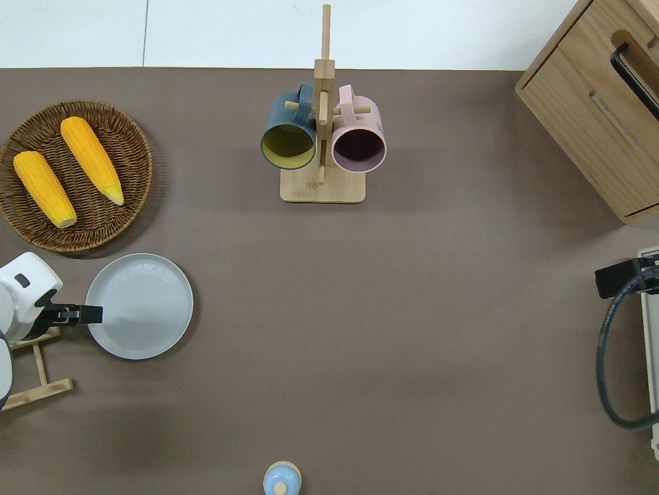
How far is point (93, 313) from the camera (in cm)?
76.1
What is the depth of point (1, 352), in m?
0.547
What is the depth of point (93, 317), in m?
0.745
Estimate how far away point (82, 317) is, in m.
0.718
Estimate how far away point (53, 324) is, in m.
0.725
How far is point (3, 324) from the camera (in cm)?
58.7
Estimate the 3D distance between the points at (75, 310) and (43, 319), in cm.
4.6
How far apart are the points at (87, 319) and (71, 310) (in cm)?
4.4
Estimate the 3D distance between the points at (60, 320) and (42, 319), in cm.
4.0
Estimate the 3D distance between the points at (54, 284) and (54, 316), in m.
0.095
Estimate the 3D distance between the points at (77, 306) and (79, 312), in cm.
1.0
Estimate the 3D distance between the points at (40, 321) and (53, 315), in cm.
3.0
